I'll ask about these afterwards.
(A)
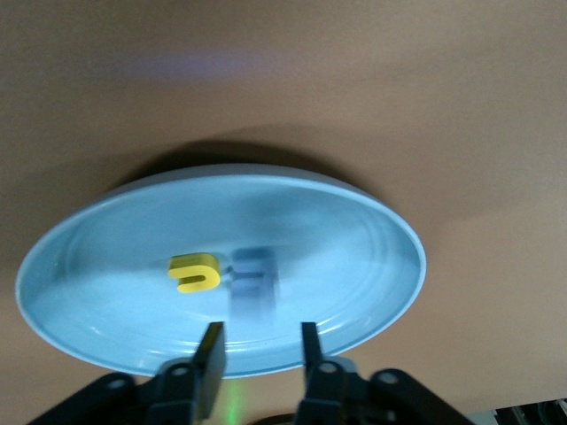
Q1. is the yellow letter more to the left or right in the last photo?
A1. left

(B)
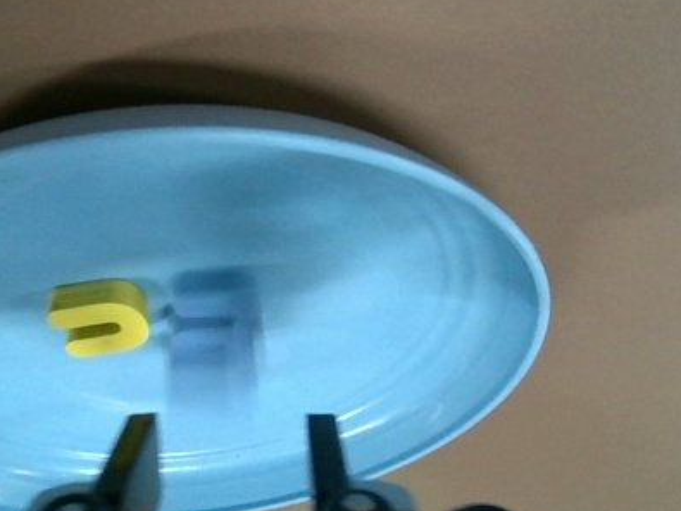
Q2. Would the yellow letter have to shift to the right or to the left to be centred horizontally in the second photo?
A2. right

